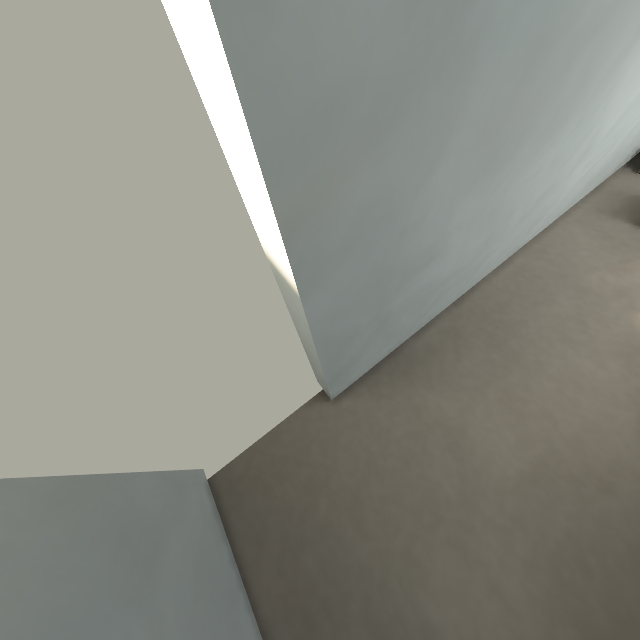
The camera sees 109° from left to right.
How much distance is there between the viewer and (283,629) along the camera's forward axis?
751 mm

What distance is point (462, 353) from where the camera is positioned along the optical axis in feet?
3.858

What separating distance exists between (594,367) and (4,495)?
200.7 centimetres

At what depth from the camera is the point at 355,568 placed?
0.807 metres

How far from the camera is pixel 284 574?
0.819 meters

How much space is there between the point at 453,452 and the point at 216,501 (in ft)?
3.379

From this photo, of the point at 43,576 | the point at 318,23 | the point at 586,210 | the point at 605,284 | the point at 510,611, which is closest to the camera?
the point at 318,23

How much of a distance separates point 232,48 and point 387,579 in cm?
130.4

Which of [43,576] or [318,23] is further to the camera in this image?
[43,576]

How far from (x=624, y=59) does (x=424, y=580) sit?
1639 mm

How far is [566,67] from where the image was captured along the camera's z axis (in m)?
0.450

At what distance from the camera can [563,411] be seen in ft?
3.243

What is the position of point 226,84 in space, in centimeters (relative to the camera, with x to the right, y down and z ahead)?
(-8.1, -20.4, 19.5)

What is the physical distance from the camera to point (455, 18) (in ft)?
0.839

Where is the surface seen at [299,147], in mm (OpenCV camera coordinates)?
(-22, -189, 246)

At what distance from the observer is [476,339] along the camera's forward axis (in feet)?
3.961

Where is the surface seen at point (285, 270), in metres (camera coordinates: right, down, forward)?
(-0.061, -0.087, 0.396)

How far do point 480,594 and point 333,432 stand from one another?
26.64 inches

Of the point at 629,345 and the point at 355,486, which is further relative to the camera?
the point at 629,345

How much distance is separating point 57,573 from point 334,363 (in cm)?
73.1

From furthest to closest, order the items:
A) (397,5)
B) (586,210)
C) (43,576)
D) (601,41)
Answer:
(586,210)
(601,41)
(43,576)
(397,5)

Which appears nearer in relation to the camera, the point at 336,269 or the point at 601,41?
the point at 336,269

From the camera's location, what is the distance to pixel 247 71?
0.184 metres
